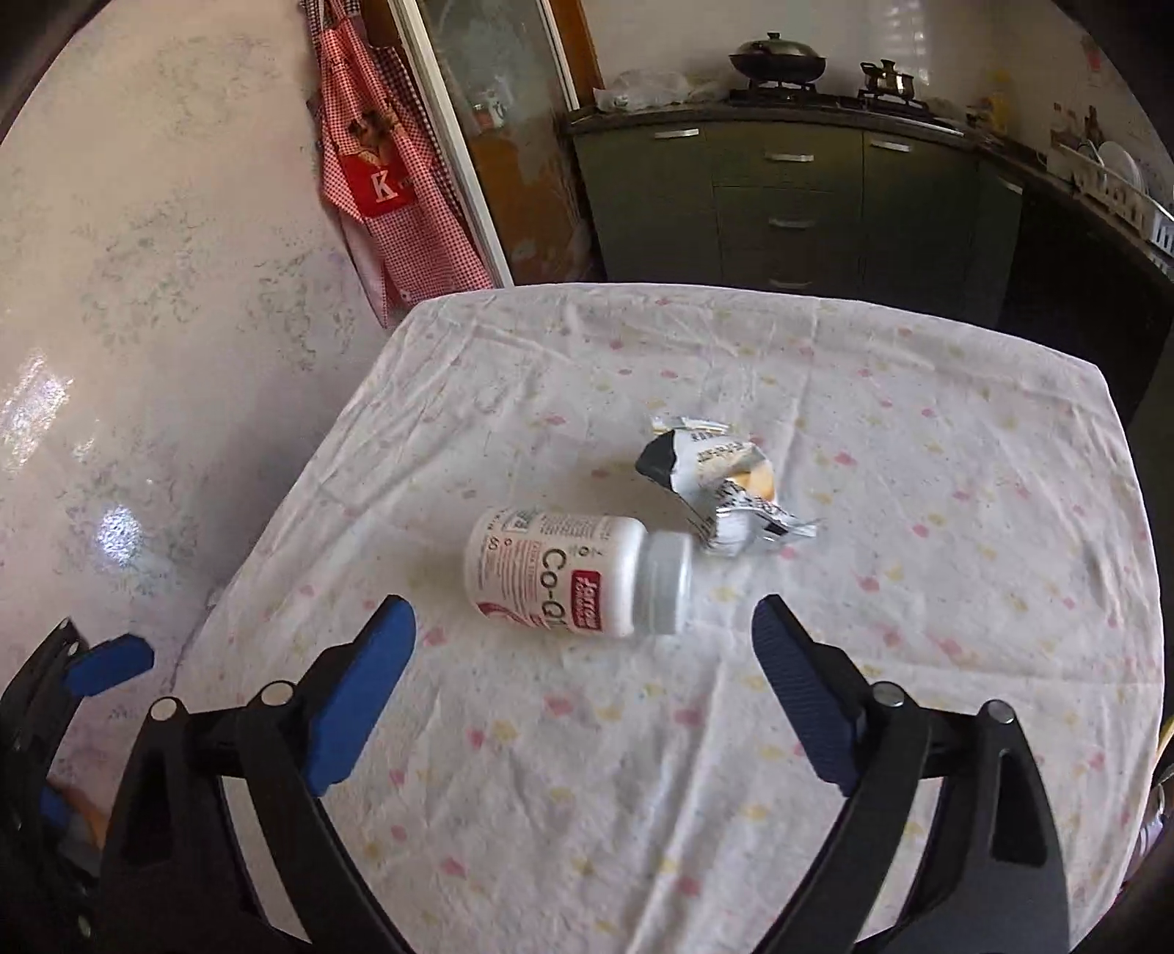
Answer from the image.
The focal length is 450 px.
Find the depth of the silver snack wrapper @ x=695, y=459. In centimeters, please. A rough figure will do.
I'd estimate 19 cm.

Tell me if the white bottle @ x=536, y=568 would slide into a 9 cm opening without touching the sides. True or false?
True.

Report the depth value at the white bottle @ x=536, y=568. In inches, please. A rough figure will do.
Its depth is about 6 in.

